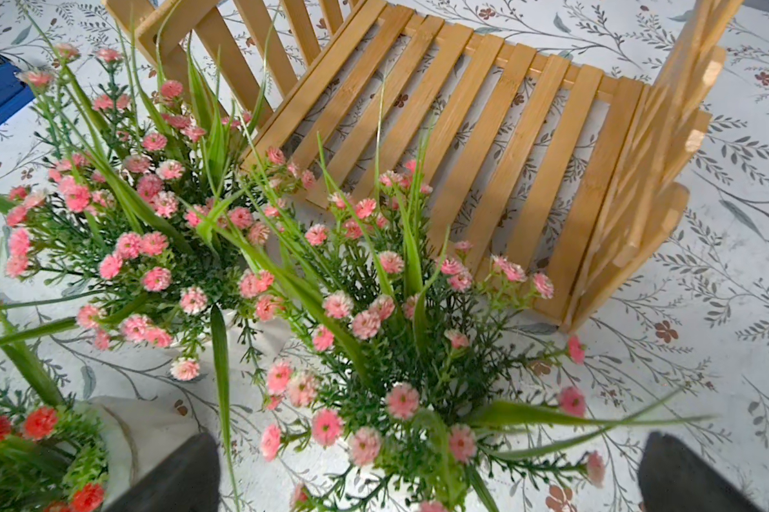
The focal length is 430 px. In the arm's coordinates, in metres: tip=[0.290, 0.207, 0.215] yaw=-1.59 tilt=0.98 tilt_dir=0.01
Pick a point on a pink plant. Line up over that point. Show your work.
Pink plant: at (402, 402)
Where the gripper would land: (448, 468)
Offset right in the image ≈ -0.014 m
Offset up in the image ≈ 0.017 m
Image right, in the arm's axes = (cos(yaw), sin(yaw)) = (cos(-1.59), sin(-1.59)) = (-0.019, -1.000)
Image up, in the arm's axes = (-sin(yaw), cos(yaw)) = (1.000, -0.019)
Move = offset right · image right + offset up · image up = -0.014 · (-0.019, -1.000) + 0.017 · (1.000, -0.019) = (0.017, 0.014) m
Goal = tip + move = (0.290, 0.207) + (0.017, 0.014) = (0.307, 0.221) m
Distance to move = √(0.017² + 0.014²) = 0.022 m
Lined up before the move (within 0.02 m)? 0.022 ≥ 0.02, so no
